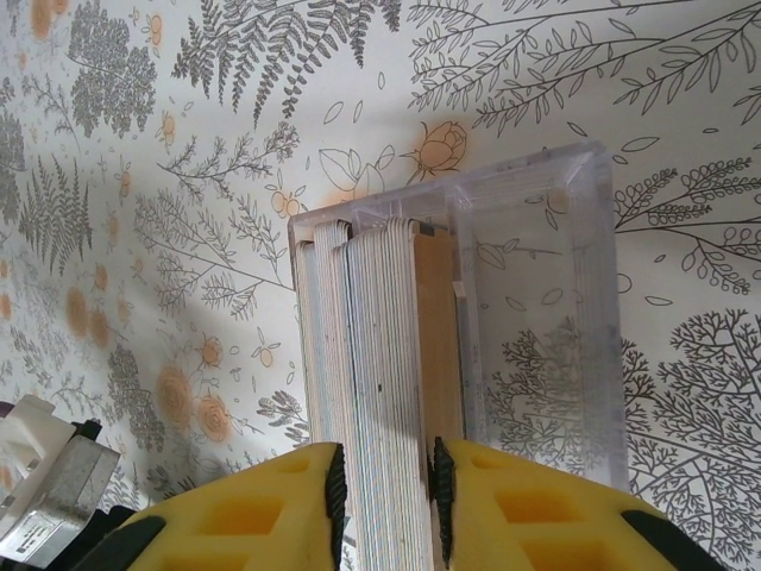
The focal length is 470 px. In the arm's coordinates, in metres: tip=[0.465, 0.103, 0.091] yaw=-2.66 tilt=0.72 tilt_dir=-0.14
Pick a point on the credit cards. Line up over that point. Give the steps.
Credit cards: at (381, 345)
Going straight down, the gripper lands at: (428, 438)
Offset right in the picture ≈ -0.014 m
Offset up in the picture ≈ 0.019 m
Picture right, in the arm's axes = (cos(yaw), sin(yaw)) = (cos(-2.66), sin(-2.66)) = (-0.886, -0.463)
Picture up, in the arm's axes = (-sin(yaw), cos(yaw)) = (0.463, -0.886)
Move = offset right × picture right + offset up × picture up = -0.014 × (-0.886, -0.463) + 0.019 × (0.463, -0.886) = (0.021, -0.010) m
Goal = tip + move = (0.465, 0.103) + (0.021, -0.010) = (0.486, 0.093) m
Length of the move = √(0.021² + (-0.010)²) = 0.023 m
Lined up before the move (within 0.02 m)? 0.023 ≥ 0.02, so no
